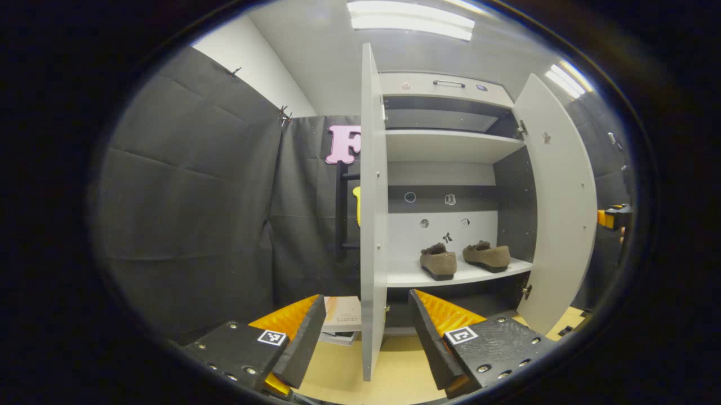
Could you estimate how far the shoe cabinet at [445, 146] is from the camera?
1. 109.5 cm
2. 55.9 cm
2

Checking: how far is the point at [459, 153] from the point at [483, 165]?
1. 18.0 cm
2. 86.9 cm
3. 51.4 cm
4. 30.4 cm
1

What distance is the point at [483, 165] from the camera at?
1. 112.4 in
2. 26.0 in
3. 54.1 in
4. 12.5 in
2

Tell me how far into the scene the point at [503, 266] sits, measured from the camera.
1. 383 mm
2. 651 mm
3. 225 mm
1

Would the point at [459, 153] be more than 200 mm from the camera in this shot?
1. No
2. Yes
2

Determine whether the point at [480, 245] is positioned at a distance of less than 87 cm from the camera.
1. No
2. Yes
2

